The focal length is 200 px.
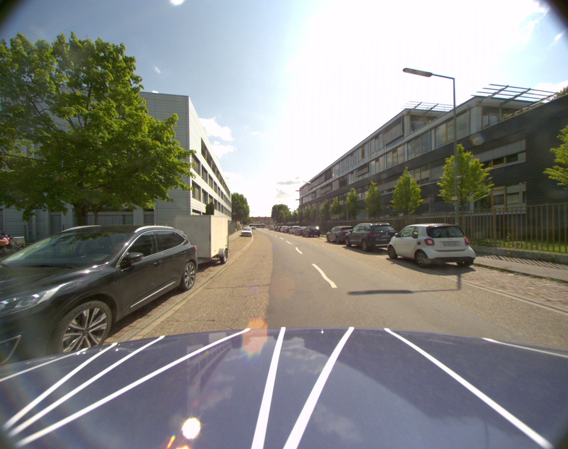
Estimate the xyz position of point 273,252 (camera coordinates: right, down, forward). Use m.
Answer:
(-0.67, 1.75, 12.39)

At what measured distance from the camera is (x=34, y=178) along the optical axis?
6.47m

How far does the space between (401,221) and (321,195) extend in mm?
43463

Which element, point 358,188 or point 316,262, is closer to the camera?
point 316,262

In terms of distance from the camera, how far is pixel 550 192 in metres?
13.6

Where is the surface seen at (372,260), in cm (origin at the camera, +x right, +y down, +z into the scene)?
(405, 166, 914)

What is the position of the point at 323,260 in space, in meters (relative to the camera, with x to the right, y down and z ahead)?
(1.79, 1.66, 9.13)

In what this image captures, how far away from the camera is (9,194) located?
717 cm

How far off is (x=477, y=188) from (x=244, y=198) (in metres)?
73.5

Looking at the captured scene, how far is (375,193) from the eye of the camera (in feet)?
70.3

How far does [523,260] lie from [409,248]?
401cm

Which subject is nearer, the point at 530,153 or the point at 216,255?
the point at 216,255

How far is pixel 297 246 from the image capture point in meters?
15.4

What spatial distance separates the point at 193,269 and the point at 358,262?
21.7 ft

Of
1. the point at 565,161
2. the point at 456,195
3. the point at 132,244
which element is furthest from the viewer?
the point at 456,195

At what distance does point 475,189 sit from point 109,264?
15338 millimetres

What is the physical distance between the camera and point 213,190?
117ft

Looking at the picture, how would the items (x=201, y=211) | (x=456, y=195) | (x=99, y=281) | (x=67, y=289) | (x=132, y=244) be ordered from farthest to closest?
(x=201, y=211) → (x=456, y=195) → (x=132, y=244) → (x=99, y=281) → (x=67, y=289)

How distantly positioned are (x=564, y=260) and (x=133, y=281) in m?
11.5

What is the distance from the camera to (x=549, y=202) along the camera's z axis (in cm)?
1367

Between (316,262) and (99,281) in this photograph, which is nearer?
(99,281)

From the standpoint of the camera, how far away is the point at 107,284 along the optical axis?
108 inches

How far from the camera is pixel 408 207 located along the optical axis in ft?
52.4
